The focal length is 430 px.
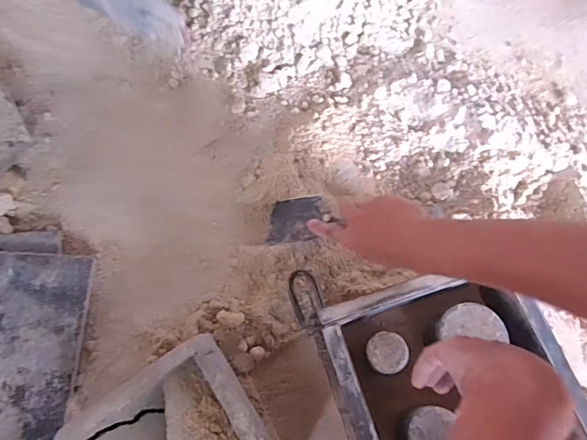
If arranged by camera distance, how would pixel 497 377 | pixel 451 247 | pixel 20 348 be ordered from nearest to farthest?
pixel 497 377 < pixel 451 247 < pixel 20 348

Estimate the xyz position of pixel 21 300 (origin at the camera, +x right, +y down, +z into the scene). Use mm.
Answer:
(-366, 109, 578)

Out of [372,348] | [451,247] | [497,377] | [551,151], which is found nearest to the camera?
[497,377]

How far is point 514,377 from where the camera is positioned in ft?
0.873

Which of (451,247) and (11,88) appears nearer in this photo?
(451,247)

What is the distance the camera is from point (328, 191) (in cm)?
66.2

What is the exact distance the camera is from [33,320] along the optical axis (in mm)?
573

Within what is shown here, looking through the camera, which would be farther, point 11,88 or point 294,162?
point 11,88

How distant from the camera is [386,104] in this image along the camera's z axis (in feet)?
2.262

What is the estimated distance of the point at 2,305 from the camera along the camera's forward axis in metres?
0.571

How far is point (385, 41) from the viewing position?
2.470 ft

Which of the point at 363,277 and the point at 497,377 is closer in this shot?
the point at 497,377

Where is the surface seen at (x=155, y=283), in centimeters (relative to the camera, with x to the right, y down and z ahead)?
(-20.2, 9.3, 62.6)

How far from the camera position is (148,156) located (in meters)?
0.702

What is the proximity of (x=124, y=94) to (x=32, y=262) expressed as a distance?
316 mm

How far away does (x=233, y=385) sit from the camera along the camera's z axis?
48.6cm

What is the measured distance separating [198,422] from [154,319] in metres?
0.176

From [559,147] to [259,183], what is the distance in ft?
1.538

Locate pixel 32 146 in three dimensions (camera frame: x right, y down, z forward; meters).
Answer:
(-0.417, -0.118, 0.686)

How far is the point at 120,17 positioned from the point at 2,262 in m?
0.418

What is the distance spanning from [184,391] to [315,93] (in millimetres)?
500

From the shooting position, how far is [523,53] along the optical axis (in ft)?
2.496

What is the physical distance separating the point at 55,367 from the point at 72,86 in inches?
18.46
